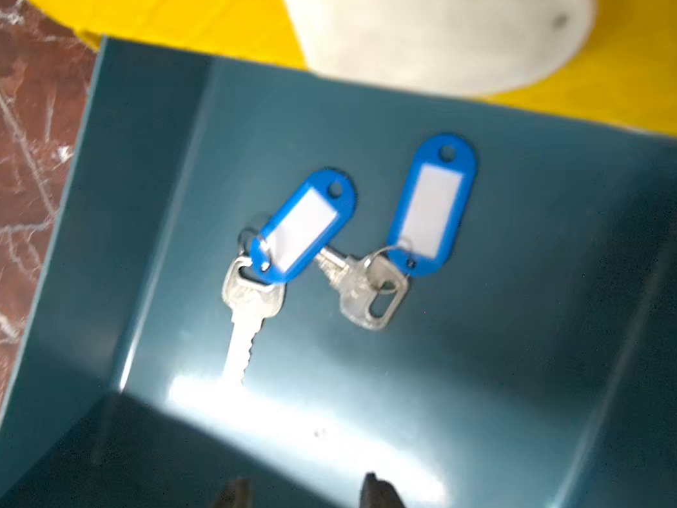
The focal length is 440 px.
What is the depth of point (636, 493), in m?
0.130
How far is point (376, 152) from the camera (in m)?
0.168
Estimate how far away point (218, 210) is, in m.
0.184
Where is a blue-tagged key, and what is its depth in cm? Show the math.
Location: (444, 162)
Endpoints: (402, 195), (461, 215)
Size in pixels = √((461 - 402)² + (215 - 195)²) = 62 px
Real size ≈ 2.2 cm
Depth = focal length · real size / size in pixels = 440 · 2.2 / 62 = 15.6 cm
